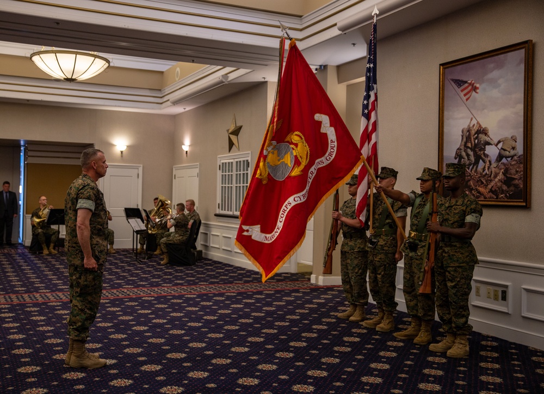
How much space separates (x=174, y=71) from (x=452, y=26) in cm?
874

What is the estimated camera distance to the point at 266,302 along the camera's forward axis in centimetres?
764

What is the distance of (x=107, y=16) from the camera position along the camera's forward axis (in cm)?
754

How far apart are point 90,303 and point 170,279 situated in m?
5.26

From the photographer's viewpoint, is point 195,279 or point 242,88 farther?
point 242,88

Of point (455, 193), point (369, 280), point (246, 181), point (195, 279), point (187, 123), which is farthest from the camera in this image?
point (187, 123)

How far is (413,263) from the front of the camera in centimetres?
568

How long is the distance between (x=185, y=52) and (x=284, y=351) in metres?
5.50

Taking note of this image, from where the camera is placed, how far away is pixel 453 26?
654cm

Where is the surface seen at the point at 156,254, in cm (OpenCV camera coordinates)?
(-275, 137, 1363)

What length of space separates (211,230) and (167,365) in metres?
8.69

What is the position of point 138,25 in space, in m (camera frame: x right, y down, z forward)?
(-1.81, -2.32, 7.72)

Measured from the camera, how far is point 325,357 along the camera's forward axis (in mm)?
4980

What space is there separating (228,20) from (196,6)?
0.50 metres

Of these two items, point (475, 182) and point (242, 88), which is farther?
point (242, 88)

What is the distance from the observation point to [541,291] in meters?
5.41

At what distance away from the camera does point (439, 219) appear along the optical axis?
5.31m

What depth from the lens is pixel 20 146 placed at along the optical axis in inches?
648

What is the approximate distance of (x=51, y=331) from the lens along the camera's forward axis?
5738 millimetres

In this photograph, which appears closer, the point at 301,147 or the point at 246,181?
the point at 301,147

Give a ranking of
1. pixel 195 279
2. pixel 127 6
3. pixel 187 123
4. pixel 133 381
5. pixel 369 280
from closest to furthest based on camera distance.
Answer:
pixel 133 381 < pixel 369 280 < pixel 127 6 < pixel 195 279 < pixel 187 123

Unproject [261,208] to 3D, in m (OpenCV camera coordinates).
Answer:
(-0.08, 0.10, 4.55)

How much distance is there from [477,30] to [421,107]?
1.12m
